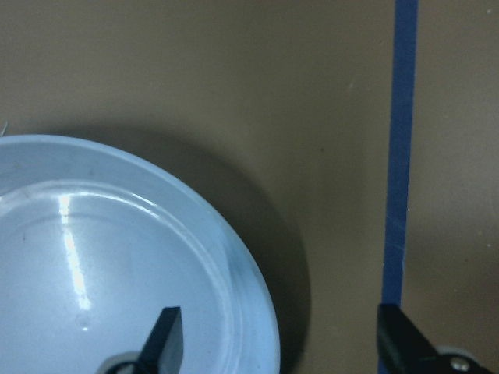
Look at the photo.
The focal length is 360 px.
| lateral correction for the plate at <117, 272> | left |
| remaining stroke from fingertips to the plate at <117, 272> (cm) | 2 |
